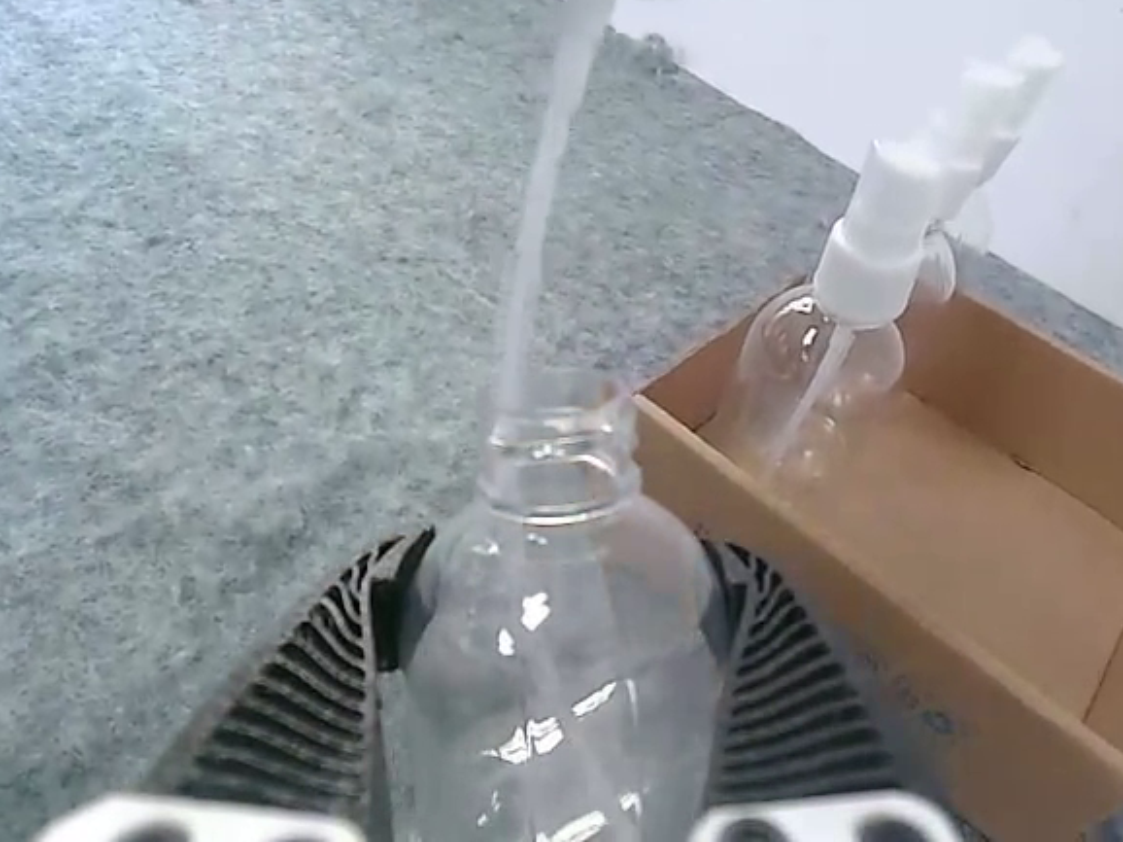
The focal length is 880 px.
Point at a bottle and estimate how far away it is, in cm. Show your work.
Location: (566, 627)
Endpoints: (407, 606), (721, 606)
Size in pixels = 721 - 407 = 314 px
Physical size ≈ 4.1 cm
Depth = focal length × physical size / size in pixels = 880 × 4.1 / 314 = 11.5 cm
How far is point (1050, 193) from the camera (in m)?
0.44
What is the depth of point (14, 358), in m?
0.29
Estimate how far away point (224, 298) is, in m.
0.33
